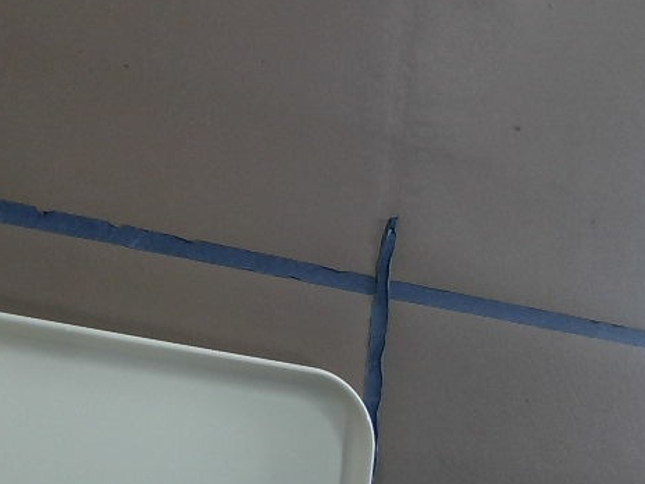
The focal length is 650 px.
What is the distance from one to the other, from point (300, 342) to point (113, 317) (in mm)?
88

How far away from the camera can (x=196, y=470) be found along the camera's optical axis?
0.28m

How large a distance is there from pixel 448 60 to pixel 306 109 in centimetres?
9.7

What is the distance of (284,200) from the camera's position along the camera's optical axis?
32.4cm

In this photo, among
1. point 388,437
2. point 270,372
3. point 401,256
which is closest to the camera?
point 270,372

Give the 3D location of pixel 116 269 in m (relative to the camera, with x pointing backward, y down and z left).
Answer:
(-0.285, 0.012, 0.092)

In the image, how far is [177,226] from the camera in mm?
301

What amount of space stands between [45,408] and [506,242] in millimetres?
252

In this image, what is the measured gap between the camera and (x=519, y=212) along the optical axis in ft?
1.23

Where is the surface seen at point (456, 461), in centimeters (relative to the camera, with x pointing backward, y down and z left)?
(-32.6, 11.1, -6.8)

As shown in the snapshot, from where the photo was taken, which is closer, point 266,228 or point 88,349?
point 88,349

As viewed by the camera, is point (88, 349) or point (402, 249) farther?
point (402, 249)

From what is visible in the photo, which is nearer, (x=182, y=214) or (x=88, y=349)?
(x=88, y=349)

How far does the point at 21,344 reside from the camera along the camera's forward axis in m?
0.26

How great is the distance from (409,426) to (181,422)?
114 millimetres

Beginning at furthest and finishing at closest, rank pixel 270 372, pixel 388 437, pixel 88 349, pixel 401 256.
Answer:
pixel 401 256
pixel 388 437
pixel 270 372
pixel 88 349

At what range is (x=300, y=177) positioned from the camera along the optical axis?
33.0 centimetres

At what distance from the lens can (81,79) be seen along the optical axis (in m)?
0.30

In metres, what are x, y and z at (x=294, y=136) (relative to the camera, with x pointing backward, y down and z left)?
(-0.334, -0.054, 0.015)

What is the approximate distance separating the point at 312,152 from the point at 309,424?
0.448 feet

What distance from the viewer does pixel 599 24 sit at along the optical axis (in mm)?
434

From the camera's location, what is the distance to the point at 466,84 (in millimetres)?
382

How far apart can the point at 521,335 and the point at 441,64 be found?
16.0cm
